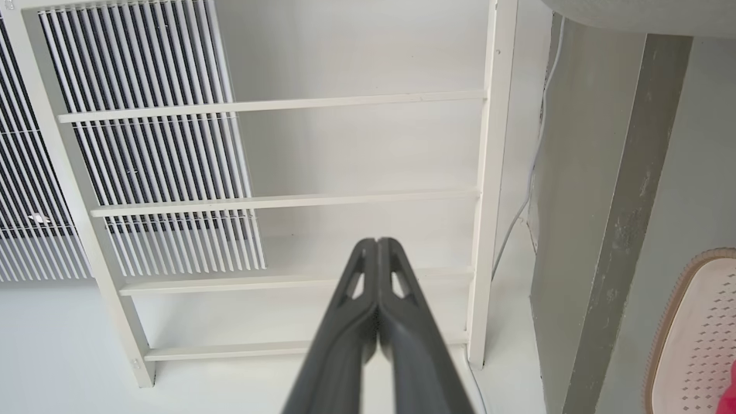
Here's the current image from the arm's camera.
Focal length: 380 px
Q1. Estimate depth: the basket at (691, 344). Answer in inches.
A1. Approx. 17 inches.

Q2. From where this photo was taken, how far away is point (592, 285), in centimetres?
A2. Approx. 70 centimetres.

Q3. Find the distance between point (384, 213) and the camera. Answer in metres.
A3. Approx. 1.05 metres.

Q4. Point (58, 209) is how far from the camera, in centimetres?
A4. Approx. 98 centimetres.

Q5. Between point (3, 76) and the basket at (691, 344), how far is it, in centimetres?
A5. Approx. 135 centimetres.

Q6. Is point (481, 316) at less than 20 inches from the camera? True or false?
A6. False.

